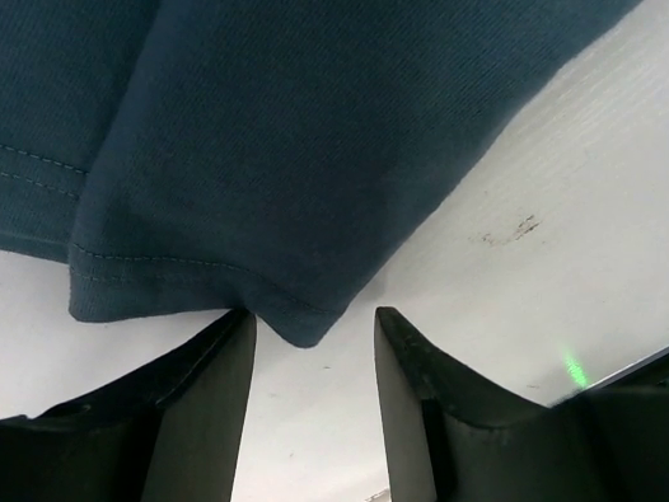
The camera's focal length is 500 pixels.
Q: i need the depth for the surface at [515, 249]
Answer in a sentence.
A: The distance between the lens and the surface at [515, 249] is 149 mm.
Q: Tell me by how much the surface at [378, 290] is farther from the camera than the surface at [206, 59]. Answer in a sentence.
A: The surface at [378, 290] sits deeper in the scene than the surface at [206, 59], by 73 mm.
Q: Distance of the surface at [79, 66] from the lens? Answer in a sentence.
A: As far as I can tell, the surface at [79, 66] is 83 mm from the camera.
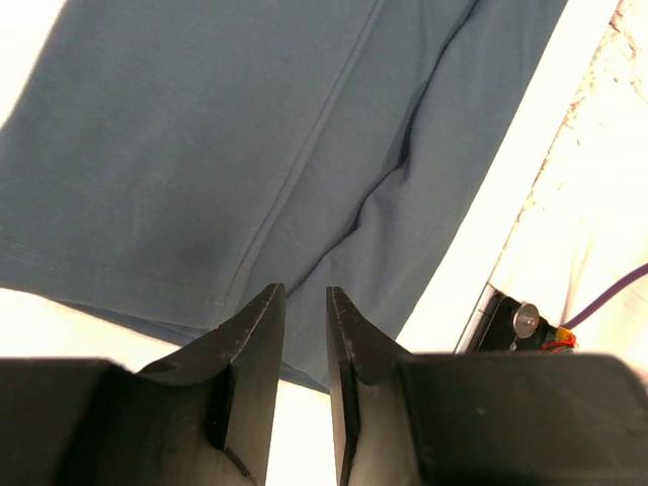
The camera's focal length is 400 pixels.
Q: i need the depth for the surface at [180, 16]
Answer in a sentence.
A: The distance between the lens and the surface at [180, 16] is 202 mm.
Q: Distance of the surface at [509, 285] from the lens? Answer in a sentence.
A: As far as I can tell, the surface at [509, 285] is 323 mm from the camera.
